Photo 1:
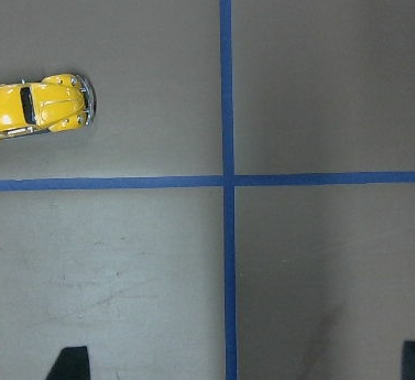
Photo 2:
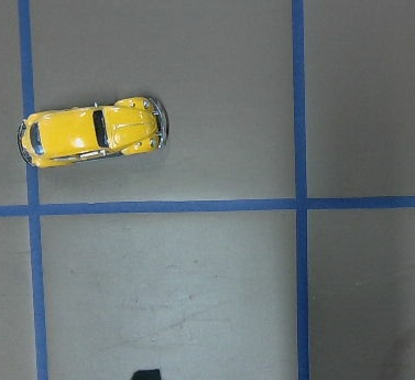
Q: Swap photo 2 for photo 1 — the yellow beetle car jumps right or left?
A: left
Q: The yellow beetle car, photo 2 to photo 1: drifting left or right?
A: left
